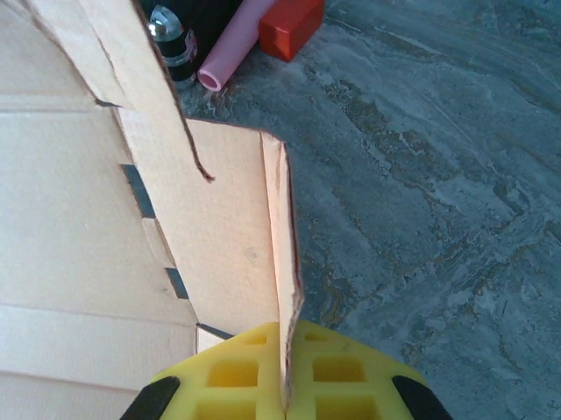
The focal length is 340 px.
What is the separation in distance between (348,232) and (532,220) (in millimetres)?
127

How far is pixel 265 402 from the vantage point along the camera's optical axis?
2.22 inches

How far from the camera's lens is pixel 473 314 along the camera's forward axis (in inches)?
8.00

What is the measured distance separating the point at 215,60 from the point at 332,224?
0.154 metres

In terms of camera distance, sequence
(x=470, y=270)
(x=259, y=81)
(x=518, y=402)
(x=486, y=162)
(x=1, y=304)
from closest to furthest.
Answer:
(x=1, y=304), (x=518, y=402), (x=470, y=270), (x=486, y=162), (x=259, y=81)

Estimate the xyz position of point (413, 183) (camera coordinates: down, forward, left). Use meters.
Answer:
(-0.019, 0.242, -0.093)

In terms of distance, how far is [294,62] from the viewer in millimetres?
291

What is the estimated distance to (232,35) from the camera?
0.268 m

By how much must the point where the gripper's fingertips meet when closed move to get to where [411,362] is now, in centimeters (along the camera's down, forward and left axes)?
(5.1, 9.8, -7.2)

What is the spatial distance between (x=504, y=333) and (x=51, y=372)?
0.253m

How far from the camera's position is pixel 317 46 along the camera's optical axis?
0.300 m

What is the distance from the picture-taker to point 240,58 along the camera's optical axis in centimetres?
27.5

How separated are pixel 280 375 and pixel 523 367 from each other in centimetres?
19.6

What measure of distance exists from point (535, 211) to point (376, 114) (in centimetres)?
13.1

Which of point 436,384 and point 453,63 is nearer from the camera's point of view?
point 436,384

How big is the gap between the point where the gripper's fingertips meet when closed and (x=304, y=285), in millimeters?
117

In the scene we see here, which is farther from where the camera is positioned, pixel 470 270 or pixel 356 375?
pixel 470 270

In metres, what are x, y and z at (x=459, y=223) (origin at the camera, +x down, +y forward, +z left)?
(0.009, 0.229, -0.120)

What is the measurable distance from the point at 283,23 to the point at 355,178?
13.9cm

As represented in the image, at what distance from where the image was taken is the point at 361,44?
0.303 metres

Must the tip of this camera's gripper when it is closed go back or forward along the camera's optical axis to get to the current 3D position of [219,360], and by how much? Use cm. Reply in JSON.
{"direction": "back", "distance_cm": 2.2}

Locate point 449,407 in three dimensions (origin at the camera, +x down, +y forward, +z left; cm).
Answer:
(10.6, 18.2, -9.0)

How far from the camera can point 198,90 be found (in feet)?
0.905

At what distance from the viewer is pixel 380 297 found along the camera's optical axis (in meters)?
0.207

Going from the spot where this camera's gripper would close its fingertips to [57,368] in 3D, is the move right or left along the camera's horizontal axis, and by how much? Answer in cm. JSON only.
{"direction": "left", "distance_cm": 11.9}

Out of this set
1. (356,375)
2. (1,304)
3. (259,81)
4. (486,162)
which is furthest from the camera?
(259,81)

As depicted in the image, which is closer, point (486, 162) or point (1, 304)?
point (1, 304)
